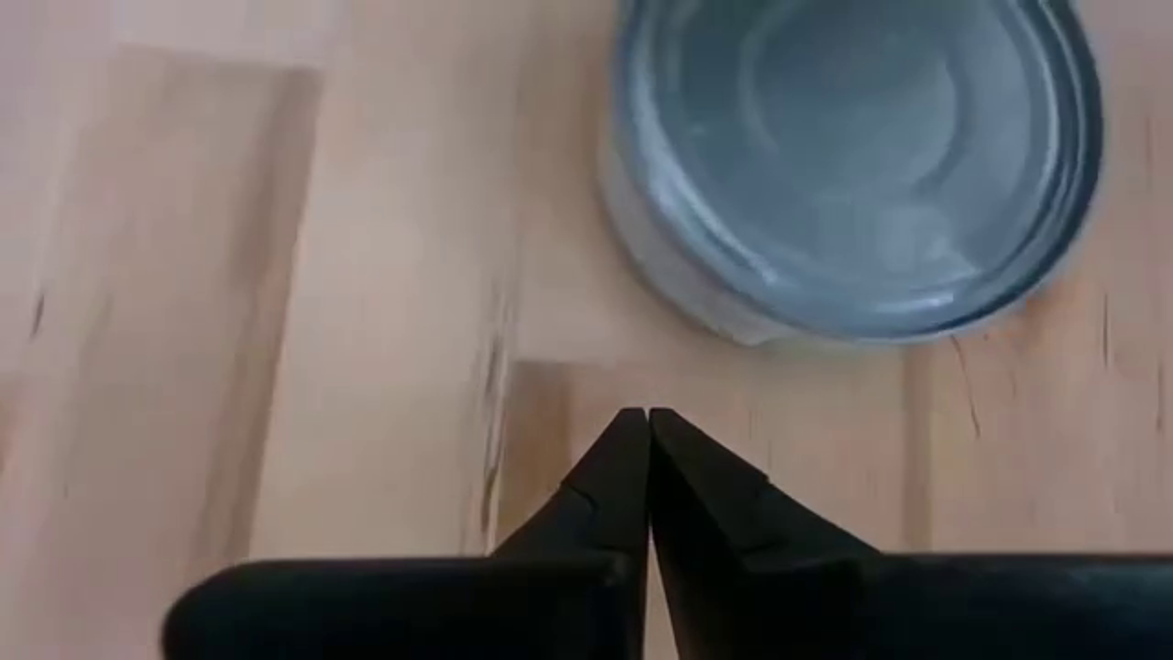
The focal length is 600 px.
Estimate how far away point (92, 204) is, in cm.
11.4
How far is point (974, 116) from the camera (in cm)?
10.2
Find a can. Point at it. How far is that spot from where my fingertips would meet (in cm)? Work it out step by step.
Where the fingertips would meet: pixel (655, 433), depth ≈ 10.9 cm
Can: pixel (853, 140), depth ≈ 10.2 cm
Ahead = object depth - fingertip depth = 10.2 - 10.9 = -0.7 cm
Right of the fingertips ≈ 3.3 cm
Down from the fingertips ≈ -5.2 cm
Straight-line distance = √(ahead² + right² + down²) = √((-0.7)² + 3.3² + (-5.2)²) = 6.2 cm
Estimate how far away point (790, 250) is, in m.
0.099
